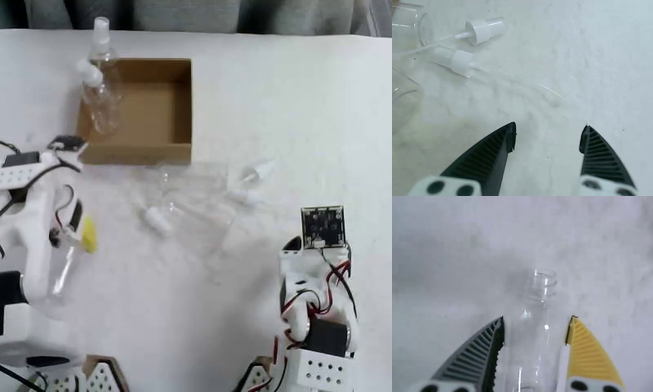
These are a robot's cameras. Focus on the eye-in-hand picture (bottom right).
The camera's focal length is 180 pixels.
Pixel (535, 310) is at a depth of 13.5cm.
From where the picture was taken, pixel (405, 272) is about 11.6cm away.
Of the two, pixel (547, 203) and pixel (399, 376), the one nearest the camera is pixel (547, 203).
